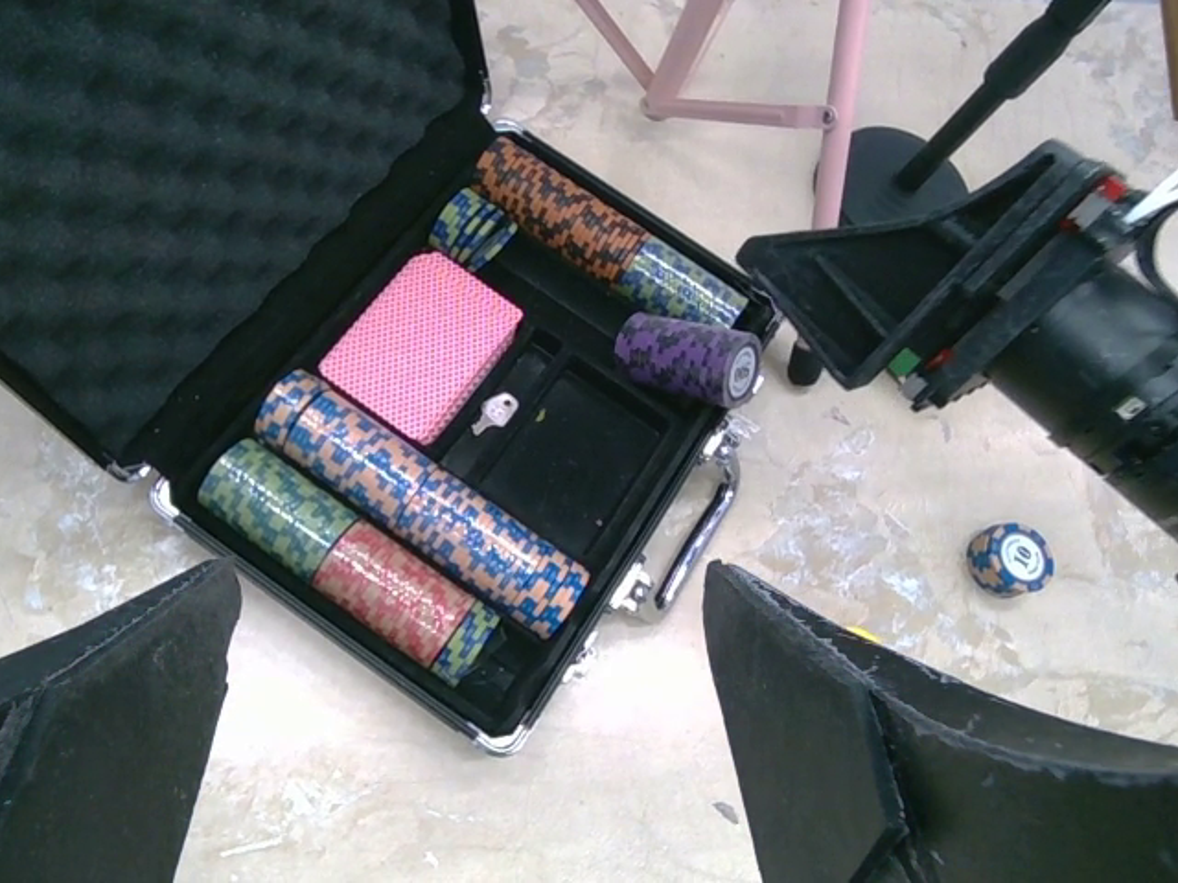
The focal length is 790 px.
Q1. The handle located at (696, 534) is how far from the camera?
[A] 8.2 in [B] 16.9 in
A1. [B] 16.9 in

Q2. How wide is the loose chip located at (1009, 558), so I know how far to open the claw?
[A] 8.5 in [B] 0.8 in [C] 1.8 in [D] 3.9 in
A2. [C] 1.8 in

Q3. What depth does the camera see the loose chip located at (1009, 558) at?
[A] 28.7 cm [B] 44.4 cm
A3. [B] 44.4 cm

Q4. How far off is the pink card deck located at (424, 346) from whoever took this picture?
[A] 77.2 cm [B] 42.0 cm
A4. [B] 42.0 cm

